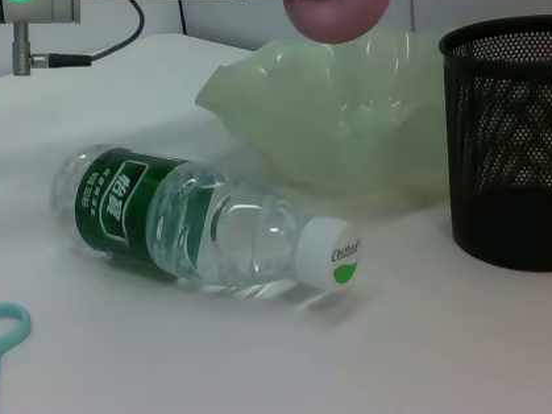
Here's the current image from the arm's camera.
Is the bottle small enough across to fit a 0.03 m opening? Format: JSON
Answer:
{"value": false}
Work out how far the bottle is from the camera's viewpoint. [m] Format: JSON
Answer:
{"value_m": 0.382}
